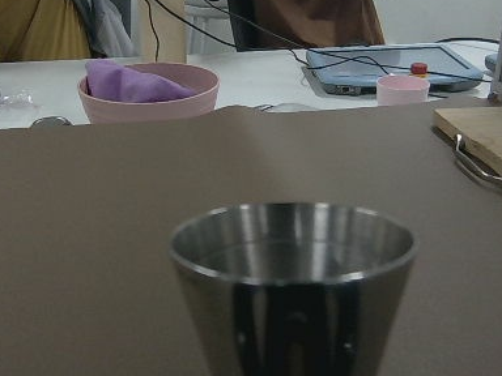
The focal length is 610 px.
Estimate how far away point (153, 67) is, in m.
0.930
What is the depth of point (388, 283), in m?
0.151
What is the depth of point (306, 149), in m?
0.605
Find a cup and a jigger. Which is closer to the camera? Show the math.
Cup: pixel (394, 88), depth ≈ 89.8 cm
Jigger: pixel (292, 286), depth ≈ 13.7 cm
Compare the depths: 13.7 < 89.8
Answer: jigger
